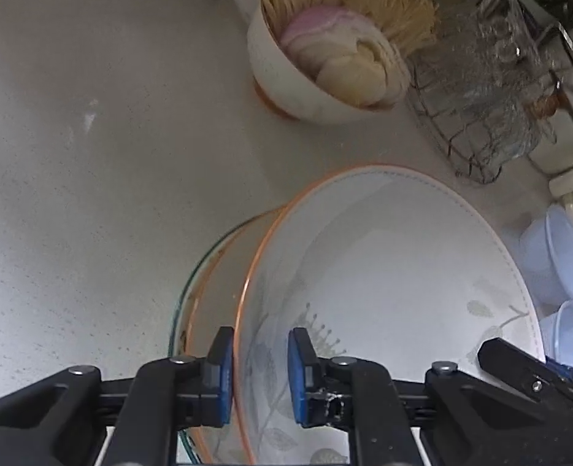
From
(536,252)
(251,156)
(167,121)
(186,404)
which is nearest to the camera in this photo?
(186,404)

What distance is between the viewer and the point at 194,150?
0.886 ft

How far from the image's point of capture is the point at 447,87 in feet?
1.274

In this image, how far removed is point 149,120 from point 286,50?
0.090 metres

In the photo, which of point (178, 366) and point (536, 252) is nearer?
point (178, 366)

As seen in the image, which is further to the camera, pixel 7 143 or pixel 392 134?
pixel 392 134

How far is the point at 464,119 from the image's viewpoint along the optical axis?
401 millimetres

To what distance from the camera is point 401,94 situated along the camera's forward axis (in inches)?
10.75

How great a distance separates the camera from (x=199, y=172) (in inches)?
10.49

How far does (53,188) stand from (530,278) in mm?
453

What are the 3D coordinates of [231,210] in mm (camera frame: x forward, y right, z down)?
(270, -32, -13)

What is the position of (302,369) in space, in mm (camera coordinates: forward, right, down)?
(114, 4, 34)

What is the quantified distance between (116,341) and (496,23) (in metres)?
0.393

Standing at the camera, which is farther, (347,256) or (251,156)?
(251,156)

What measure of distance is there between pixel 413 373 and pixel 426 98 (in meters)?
0.295

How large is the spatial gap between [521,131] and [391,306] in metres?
0.262

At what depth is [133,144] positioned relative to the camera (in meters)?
0.248

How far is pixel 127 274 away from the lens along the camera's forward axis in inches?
8.70

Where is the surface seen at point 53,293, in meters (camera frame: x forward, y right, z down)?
(0.196, -0.109, 0.029)

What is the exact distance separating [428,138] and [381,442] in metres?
0.396

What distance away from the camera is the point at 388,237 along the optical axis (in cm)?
20.9

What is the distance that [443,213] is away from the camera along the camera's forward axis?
214mm

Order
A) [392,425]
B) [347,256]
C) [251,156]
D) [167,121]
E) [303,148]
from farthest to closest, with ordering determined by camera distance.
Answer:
[303,148]
[251,156]
[167,121]
[347,256]
[392,425]
